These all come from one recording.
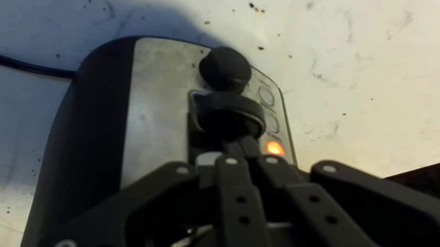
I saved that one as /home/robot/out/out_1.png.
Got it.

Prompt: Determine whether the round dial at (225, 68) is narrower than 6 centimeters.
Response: yep

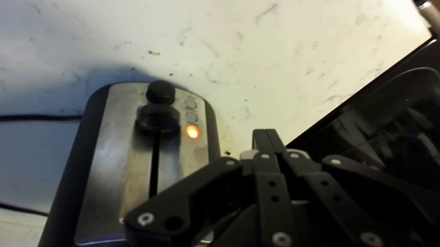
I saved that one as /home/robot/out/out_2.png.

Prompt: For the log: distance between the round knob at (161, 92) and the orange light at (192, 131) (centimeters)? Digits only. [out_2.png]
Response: 5.2

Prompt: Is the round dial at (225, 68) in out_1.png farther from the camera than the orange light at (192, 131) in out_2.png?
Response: nope

